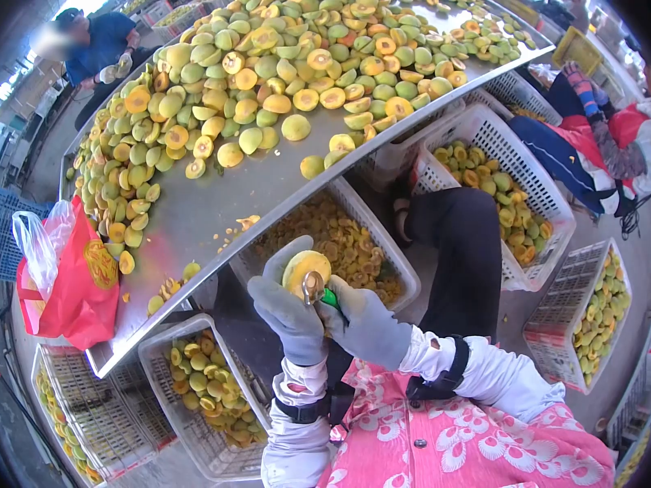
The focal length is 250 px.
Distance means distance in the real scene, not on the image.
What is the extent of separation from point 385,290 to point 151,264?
615 millimetres

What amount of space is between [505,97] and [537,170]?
0.560 metres

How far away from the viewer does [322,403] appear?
290 mm

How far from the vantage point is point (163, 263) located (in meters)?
0.494

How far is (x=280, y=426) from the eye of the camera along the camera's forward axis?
0.268m

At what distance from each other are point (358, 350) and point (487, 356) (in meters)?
0.175

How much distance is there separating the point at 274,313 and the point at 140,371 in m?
1.031

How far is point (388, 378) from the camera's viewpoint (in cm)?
39.5

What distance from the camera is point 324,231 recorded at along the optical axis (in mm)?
749

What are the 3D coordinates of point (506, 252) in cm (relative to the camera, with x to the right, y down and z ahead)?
(46.5, 1.7, 52.0)

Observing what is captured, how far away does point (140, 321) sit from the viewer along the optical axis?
0.467 metres

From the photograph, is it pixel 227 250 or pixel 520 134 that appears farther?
pixel 520 134

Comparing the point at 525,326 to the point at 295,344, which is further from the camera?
the point at 525,326

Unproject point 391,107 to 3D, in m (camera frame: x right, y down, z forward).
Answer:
(0.144, -0.297, 0.474)

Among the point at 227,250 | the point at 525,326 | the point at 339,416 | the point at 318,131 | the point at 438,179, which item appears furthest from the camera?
the point at 525,326

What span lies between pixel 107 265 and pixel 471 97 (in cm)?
127.5

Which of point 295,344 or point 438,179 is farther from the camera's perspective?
point 438,179

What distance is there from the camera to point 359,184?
94.3 cm

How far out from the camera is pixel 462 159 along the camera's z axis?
0.748m

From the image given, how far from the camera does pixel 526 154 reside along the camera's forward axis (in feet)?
1.920

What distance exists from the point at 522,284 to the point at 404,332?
509mm

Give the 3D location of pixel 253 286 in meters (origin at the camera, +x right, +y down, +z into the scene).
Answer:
(-0.065, 0.038, 0.217)

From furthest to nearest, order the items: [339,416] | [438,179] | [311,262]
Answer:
[438,179]
[339,416]
[311,262]
